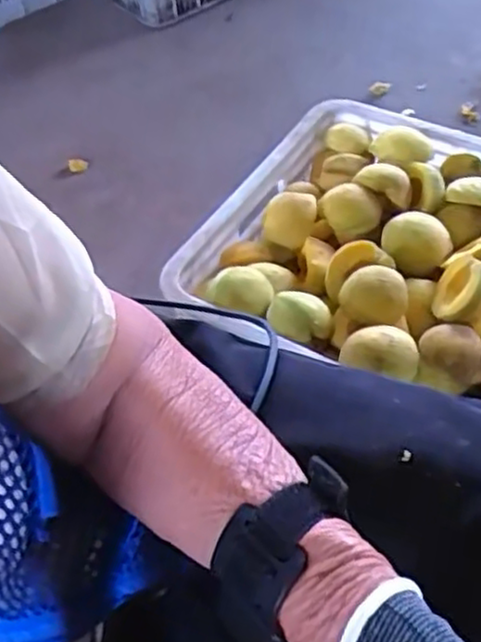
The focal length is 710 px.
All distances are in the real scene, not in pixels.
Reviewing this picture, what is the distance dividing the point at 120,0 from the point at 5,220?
1366 millimetres

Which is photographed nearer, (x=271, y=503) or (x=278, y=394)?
(x=271, y=503)

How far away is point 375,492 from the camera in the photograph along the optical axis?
14.40 inches

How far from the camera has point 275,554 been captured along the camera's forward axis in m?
0.279

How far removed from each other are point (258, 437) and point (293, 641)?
0.079 m

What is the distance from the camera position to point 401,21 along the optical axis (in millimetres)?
1430

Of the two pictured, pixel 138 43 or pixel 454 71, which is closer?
pixel 454 71

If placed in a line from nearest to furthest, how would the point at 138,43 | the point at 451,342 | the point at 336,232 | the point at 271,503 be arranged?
the point at 271,503
the point at 451,342
the point at 336,232
the point at 138,43

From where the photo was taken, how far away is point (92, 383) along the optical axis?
307mm

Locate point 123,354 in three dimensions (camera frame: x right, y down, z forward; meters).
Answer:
(-0.051, 0.014, 0.319)

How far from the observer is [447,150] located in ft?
2.532

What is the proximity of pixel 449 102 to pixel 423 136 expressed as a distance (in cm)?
50.7

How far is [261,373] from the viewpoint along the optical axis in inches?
16.90

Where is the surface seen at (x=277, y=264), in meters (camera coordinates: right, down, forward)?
(0.037, -0.057, 0.698)

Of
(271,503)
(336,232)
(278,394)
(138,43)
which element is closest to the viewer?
(271,503)

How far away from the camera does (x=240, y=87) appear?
1383 millimetres

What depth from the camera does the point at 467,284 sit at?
0.621 meters

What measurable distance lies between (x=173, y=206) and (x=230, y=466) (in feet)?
3.080

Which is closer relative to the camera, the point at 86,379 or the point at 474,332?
the point at 86,379

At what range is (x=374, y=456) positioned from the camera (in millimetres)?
374

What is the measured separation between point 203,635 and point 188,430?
0.275 feet

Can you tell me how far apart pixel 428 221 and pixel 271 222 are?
0.158m

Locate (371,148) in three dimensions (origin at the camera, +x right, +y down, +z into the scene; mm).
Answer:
(144, -190, 759)
